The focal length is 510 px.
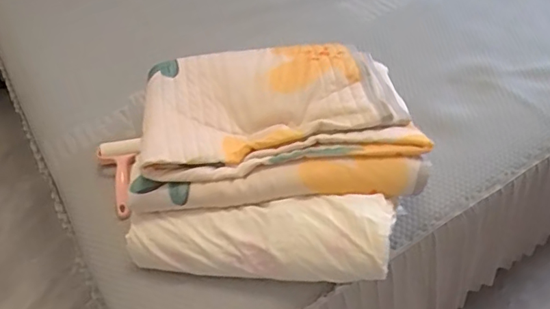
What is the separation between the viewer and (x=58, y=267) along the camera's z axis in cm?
144.5

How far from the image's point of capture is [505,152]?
97.4 cm

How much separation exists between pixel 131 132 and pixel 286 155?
40.4cm

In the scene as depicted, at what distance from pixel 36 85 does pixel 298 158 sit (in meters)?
1.102

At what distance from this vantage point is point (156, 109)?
875mm

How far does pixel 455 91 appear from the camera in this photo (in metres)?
1.063

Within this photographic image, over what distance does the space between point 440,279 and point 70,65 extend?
1222 mm

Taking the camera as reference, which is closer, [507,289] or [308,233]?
[308,233]

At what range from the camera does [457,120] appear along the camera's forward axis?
1.018 meters

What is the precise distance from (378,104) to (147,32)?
888mm

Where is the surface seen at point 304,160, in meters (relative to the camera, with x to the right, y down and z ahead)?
(0.046, 0.010, 0.807)

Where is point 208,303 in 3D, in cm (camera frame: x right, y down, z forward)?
(-10.3, 23.3, 80.1)

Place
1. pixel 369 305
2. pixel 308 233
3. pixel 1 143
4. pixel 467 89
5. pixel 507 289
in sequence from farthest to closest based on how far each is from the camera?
pixel 1 143 → pixel 507 289 → pixel 467 89 → pixel 369 305 → pixel 308 233

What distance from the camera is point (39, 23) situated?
4.847 feet

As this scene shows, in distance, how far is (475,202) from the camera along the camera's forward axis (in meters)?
0.915

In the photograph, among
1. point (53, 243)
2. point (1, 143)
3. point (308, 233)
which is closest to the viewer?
point (308, 233)

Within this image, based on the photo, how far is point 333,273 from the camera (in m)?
0.766

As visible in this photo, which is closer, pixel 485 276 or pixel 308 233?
pixel 308 233

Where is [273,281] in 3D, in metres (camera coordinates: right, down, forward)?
(-0.003, 0.204, 0.815)

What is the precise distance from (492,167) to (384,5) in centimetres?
50.8

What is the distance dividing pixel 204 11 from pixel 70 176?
635 mm

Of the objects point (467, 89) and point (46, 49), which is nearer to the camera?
point (467, 89)

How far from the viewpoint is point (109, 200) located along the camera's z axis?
3.166ft
